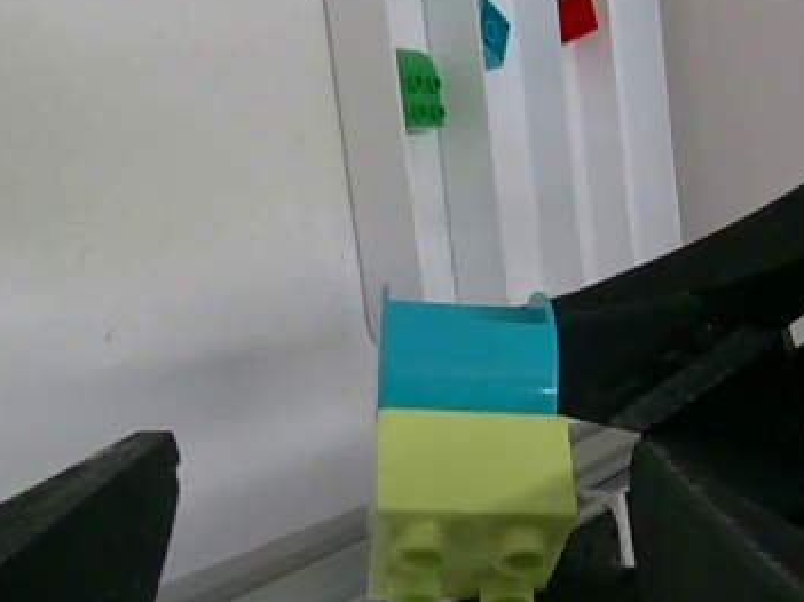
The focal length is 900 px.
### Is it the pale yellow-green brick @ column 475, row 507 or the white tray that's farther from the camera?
The white tray

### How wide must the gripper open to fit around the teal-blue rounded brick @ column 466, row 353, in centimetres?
Roughly 3.1 centimeters

